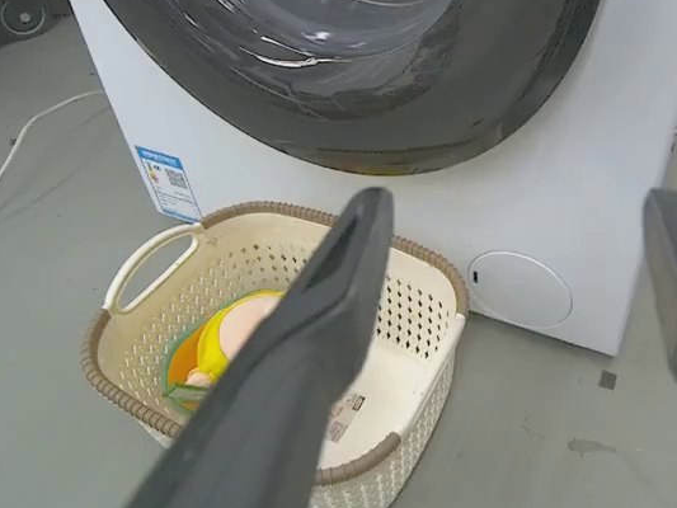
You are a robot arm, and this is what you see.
Input: camera to the point at (263, 274) distance pls
Report lengths in cm. Roughly is fine.
Output: Approximately 74 centimetres.
Input: What's the distance to the point at (550, 184) from the camera position (cm)? Roughly is fine.
Output: Approximately 52 centimetres.
Input: How far does the point at (19, 462) lie from the point of view of this shot (cm)? Roughly is fine.
Output: Approximately 71 centimetres.
Input: need distance the point at (286, 177) to the point at (257, 26)
Report lengths in cm. Roughly is fine.
Output: Approximately 17 centimetres.
Input: How far does the camera sit from the point at (257, 26) (cm)? Roughly is fine.
Output: Approximately 58 centimetres.
Input: Tell me how far into the scene the point at (286, 177) sits, measured from the camera. Report lengths in cm. Roughly is fine.
Output: Approximately 70 centimetres.
Input: What's the distance to the point at (363, 114) from the camera position (cm)? Roughly is fine.
Output: Approximately 52 centimetres.
